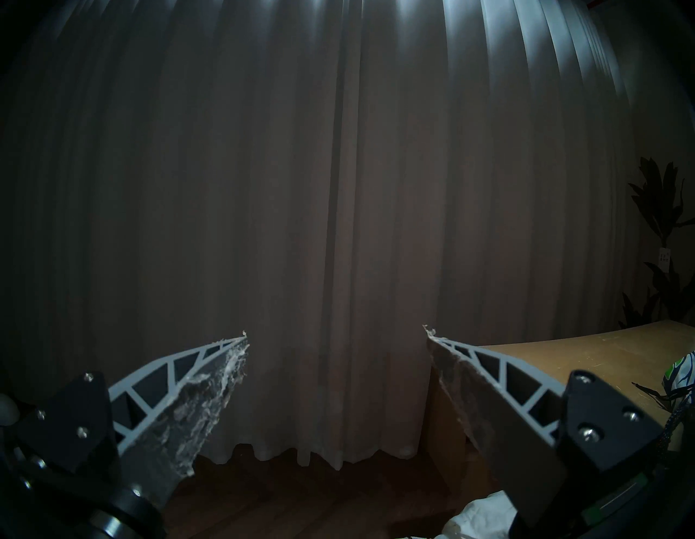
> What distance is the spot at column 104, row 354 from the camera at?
The spot at column 104, row 354 is at a depth of 897 mm.
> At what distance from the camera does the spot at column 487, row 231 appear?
The picture puts the spot at column 487, row 231 at a depth of 1113 mm.
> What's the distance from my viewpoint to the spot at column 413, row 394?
Looking through the camera, the spot at column 413, row 394 is about 1108 mm away.
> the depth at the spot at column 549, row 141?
Measured from the camera, the spot at column 549, row 141 is 1101 mm away.
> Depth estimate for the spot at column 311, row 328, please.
In camera coordinates, the spot at column 311, row 328 has a depth of 1007 mm.
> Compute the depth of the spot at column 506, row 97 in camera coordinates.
In camera coordinates, the spot at column 506, row 97 has a depth of 1081 mm.
